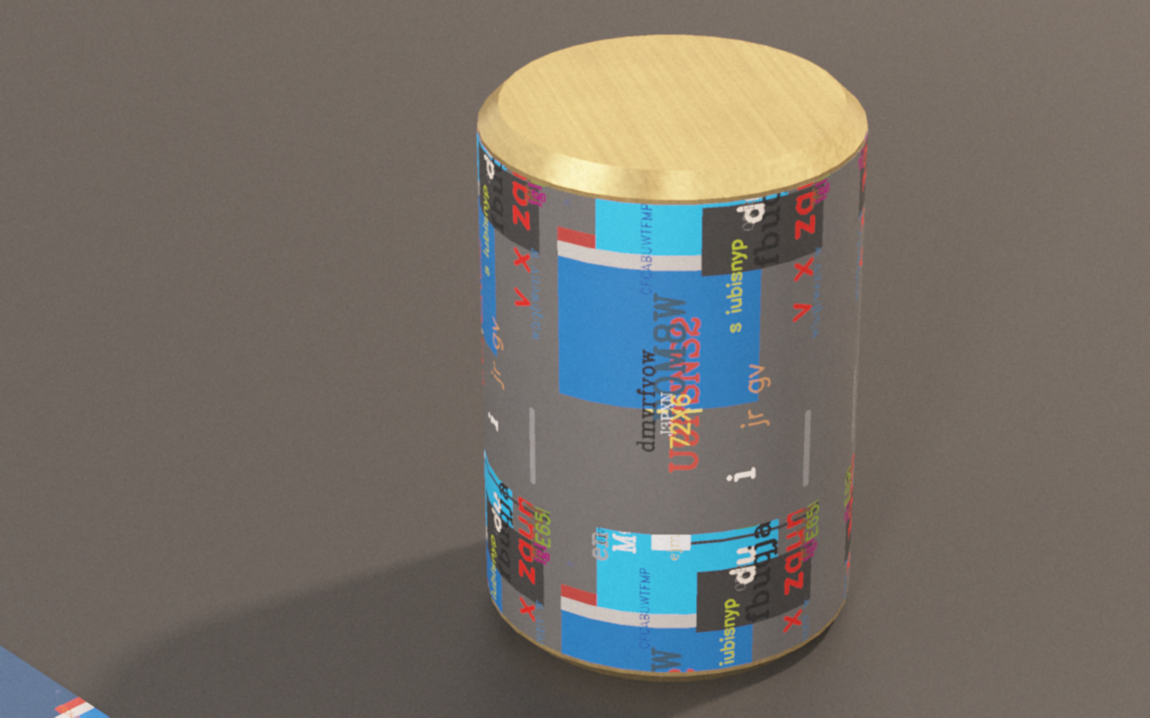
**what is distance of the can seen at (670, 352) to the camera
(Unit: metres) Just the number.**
0.563

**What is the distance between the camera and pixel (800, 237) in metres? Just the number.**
0.561

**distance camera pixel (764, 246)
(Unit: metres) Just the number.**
0.557

